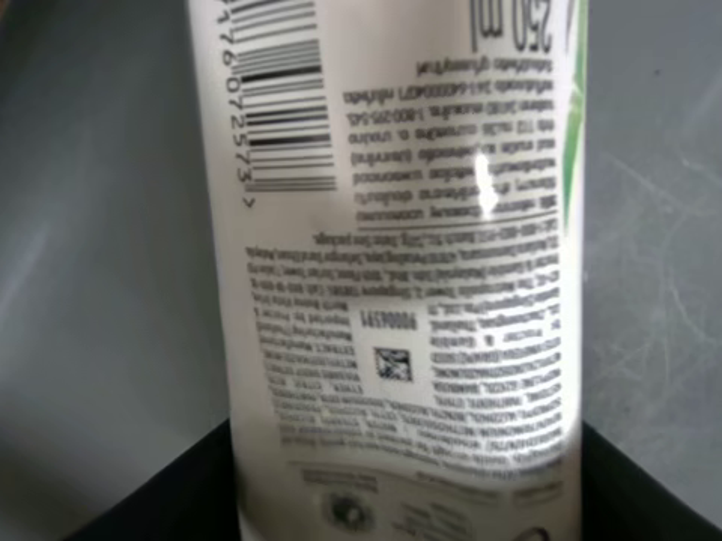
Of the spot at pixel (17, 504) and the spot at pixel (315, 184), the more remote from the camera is the spot at pixel (17, 504).
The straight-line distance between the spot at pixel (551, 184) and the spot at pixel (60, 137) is 8.6 cm.
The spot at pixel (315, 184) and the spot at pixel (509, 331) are 3.1 cm apart.
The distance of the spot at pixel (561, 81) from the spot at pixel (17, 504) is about 13.3 cm.
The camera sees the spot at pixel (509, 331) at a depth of 6.1 cm.
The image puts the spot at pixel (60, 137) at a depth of 9.3 cm.
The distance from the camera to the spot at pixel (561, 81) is 5.8 cm.
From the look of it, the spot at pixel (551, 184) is 5.9 cm from the camera.
